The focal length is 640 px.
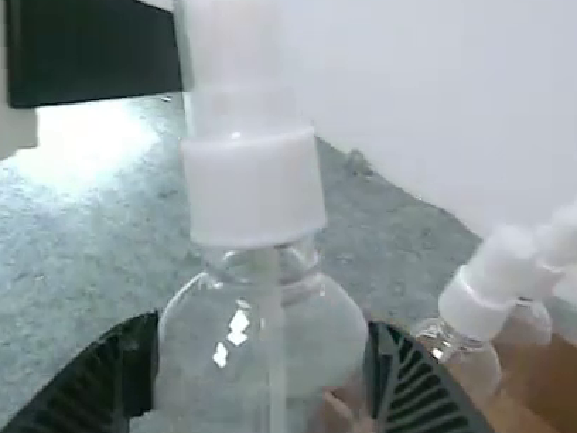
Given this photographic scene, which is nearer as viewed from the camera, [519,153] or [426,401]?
[426,401]

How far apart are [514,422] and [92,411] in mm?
339

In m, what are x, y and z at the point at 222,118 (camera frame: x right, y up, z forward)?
(-0.010, 0.015, 0.099)

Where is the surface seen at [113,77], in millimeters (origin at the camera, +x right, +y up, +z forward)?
(-36, 29, 130)

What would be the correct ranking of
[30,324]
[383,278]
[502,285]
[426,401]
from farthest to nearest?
[383,278] > [30,324] > [502,285] > [426,401]

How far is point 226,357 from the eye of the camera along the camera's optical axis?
11.2 cm

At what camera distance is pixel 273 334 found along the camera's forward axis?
0.363 feet

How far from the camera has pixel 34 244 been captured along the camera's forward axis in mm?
416

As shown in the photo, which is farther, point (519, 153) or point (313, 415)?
point (519, 153)

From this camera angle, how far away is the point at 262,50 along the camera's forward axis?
99 millimetres

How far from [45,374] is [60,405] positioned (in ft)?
0.82

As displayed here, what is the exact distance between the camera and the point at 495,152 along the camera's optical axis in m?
0.56

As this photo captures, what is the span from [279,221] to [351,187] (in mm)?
513

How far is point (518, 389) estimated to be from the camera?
1.288 ft

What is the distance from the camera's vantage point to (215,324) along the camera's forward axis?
0.11m

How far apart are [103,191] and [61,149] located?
0.256 ft

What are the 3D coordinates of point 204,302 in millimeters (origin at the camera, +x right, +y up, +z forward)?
(-15, -15, 115)

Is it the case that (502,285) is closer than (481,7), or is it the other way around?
(502,285)

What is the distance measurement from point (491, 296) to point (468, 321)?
13 millimetres

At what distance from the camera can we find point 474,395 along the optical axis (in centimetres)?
25.7

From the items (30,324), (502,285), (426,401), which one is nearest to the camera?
(426,401)

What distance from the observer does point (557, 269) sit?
0.27 meters
